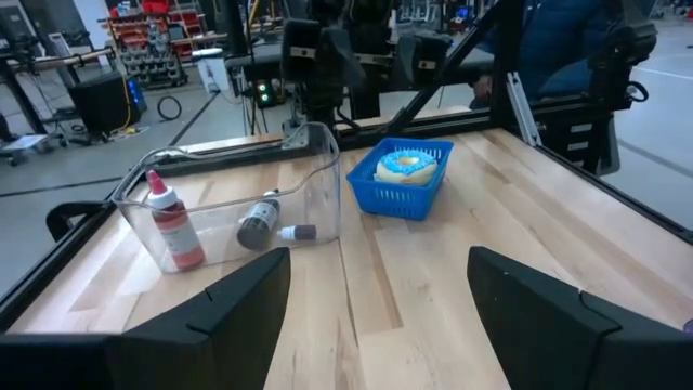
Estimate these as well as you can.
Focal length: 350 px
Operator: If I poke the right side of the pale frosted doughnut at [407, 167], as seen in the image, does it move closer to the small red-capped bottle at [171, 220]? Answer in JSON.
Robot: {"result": "yes"}
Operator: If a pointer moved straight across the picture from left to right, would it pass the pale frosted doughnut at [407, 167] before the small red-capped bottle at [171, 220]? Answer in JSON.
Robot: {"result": "no"}
